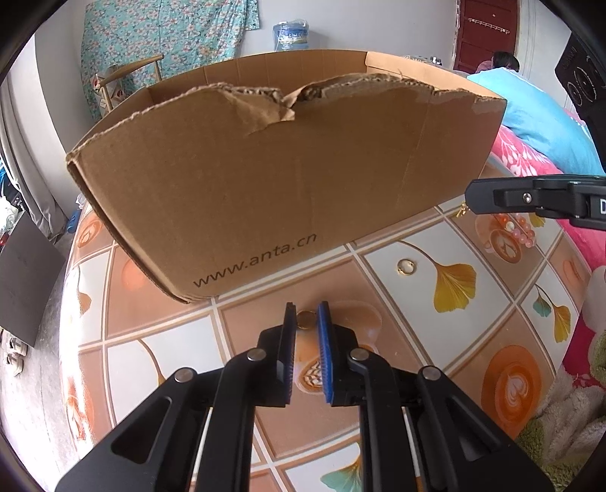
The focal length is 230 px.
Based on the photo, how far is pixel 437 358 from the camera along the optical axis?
0.355ft

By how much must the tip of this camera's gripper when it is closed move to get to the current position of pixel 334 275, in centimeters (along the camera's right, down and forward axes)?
(2.0, -2.2, 1.5)

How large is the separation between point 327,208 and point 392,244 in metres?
0.065

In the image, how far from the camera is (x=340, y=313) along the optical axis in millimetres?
130

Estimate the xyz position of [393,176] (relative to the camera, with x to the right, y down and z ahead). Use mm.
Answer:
(53, -46, 125)

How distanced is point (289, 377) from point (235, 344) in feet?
0.187

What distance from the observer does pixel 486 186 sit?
0.096 m

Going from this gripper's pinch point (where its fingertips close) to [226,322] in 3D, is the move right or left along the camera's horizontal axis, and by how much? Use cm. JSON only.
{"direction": "left", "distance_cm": 4.5}

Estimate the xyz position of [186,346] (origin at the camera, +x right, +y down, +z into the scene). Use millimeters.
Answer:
(-70, 54, 119)

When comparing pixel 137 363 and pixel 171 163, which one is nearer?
pixel 171 163

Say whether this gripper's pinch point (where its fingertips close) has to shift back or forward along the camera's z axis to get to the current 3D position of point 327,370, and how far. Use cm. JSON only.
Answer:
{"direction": "back", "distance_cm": 5.6}

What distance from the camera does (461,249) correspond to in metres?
0.154

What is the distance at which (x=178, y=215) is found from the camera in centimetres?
8.3

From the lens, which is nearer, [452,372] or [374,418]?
[374,418]

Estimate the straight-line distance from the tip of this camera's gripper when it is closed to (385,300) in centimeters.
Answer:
5.1

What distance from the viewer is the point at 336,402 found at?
6.6 centimetres

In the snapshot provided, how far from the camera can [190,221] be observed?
3.49 inches

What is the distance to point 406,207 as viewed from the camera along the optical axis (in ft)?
0.524

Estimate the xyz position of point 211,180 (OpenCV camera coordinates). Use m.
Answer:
(-0.034, -0.028, 0.079)

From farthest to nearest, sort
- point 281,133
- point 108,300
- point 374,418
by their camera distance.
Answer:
point 108,300, point 281,133, point 374,418

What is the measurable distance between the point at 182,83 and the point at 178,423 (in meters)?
0.292

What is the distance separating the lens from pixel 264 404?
0.067 meters

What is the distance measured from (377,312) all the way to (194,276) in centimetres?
10.5

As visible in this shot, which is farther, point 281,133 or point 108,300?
point 108,300

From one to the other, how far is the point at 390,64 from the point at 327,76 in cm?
8.7

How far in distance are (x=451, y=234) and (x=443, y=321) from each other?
0.079 m

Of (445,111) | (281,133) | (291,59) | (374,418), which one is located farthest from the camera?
(291,59)
